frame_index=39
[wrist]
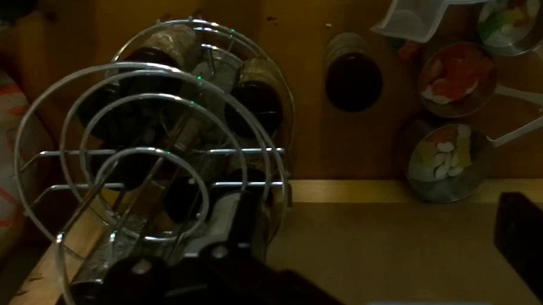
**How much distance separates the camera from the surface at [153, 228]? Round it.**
33cm.

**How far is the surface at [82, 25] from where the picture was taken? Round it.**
42cm.

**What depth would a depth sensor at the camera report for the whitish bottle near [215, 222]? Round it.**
30cm.

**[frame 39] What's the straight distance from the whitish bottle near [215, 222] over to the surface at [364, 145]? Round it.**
22cm.

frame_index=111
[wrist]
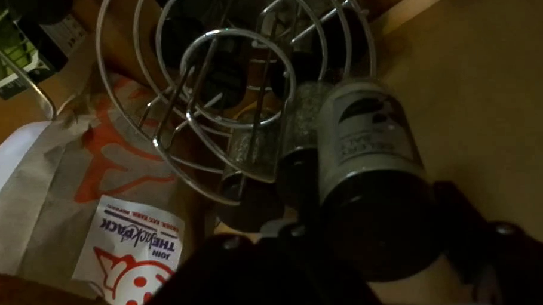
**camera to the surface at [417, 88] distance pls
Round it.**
33cm.

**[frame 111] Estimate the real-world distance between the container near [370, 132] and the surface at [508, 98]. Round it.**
15cm.

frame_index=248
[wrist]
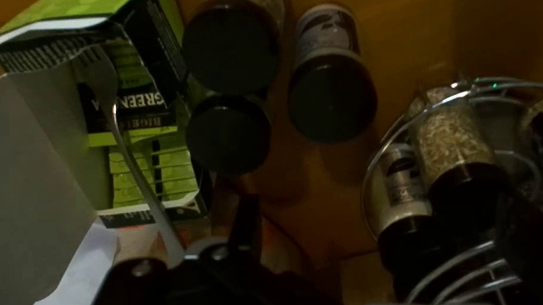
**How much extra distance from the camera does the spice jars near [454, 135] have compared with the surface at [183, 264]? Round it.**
12cm.

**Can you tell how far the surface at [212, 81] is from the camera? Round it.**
21cm.

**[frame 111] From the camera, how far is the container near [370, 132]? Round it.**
17cm.

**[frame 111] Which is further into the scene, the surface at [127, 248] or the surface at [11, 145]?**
The surface at [11, 145].

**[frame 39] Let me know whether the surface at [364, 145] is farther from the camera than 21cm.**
Yes.

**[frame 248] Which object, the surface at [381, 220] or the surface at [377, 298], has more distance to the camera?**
The surface at [377, 298].

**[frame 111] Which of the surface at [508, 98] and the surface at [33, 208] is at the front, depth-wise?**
The surface at [508, 98].

